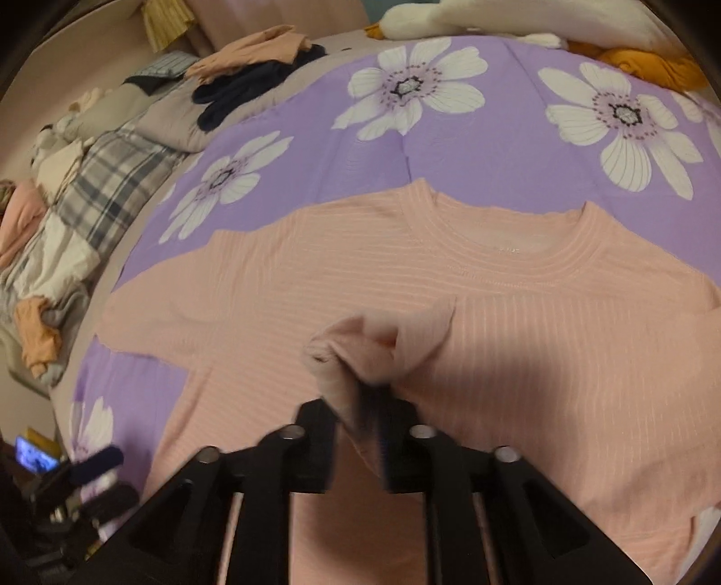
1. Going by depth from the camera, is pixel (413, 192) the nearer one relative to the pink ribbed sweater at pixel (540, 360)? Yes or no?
No.
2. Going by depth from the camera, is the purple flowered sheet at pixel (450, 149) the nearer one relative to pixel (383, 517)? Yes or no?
No.
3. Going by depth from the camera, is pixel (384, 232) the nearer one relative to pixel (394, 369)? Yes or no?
No.
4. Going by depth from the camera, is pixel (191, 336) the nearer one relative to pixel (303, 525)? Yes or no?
No.
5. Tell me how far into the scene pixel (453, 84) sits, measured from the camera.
Pixel (453, 84) has a depth from the camera of 0.255 m.
